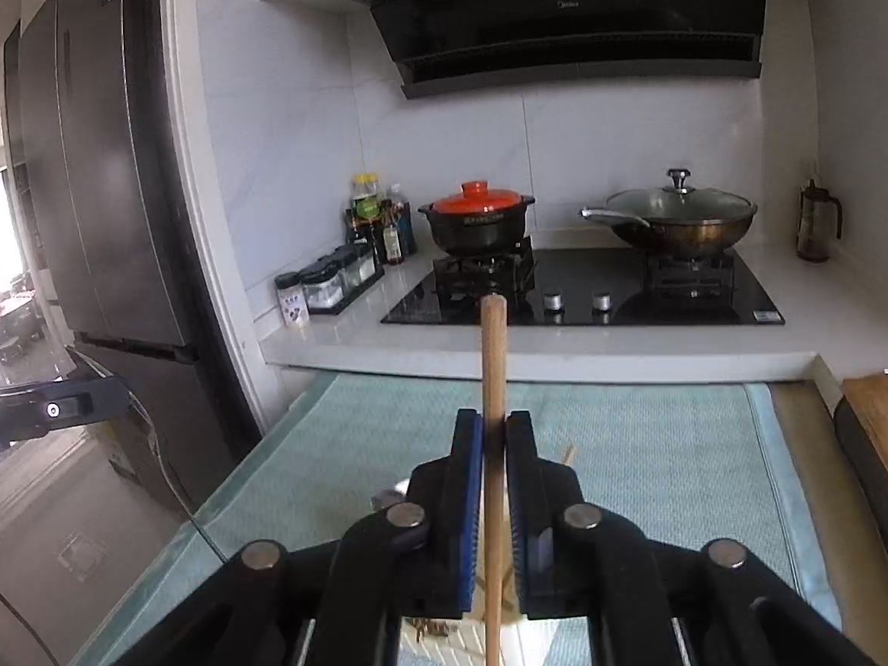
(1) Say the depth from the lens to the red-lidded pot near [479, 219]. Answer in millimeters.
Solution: 924
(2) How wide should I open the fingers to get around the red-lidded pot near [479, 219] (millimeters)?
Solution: 204
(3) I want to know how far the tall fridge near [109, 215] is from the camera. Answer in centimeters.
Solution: 82.6
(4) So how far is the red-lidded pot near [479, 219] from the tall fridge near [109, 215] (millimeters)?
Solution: 883
